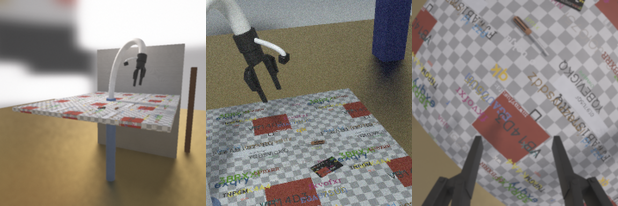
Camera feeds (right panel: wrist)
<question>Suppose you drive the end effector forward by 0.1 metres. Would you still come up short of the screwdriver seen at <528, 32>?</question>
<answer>Yes</answer>
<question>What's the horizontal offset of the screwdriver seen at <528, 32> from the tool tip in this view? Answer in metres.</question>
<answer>Right by 0.020 metres</answer>
